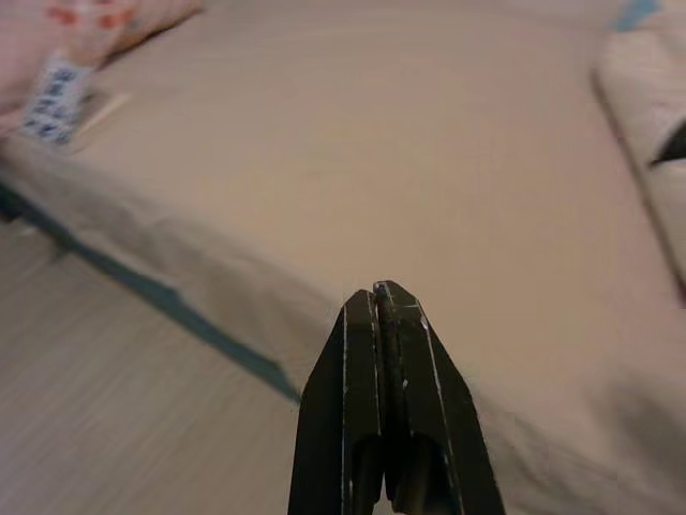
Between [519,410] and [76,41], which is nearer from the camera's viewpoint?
[519,410]

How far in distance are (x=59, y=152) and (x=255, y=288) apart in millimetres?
441

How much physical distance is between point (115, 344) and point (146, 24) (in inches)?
26.83

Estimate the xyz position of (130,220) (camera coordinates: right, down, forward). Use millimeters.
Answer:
(-280, -48, 576)

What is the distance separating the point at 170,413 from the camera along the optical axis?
831 millimetres

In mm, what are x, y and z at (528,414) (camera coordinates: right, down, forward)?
(166, 141, 396)

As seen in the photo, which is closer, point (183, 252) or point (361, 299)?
point (361, 299)

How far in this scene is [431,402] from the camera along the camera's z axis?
6.9 cm

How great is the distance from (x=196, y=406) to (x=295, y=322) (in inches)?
19.53

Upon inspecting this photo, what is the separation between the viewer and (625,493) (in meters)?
0.36

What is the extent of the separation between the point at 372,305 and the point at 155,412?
0.87 m

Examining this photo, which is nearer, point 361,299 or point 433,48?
point 361,299

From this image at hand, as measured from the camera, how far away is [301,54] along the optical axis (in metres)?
0.78

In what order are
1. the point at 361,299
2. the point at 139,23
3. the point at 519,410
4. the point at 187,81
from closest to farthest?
the point at 361,299 → the point at 519,410 → the point at 187,81 → the point at 139,23

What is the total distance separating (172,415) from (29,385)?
1.019 ft

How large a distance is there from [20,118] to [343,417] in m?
0.95

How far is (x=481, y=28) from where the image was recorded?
853mm

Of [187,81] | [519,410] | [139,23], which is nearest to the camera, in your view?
[519,410]

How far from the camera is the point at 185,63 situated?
2.657 feet

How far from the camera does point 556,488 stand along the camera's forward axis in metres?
0.37

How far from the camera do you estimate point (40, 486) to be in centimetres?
79.2

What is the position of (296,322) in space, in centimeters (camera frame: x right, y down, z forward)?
(-5.0, 6.7, 45.5)

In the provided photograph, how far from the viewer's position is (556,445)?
1.257ft
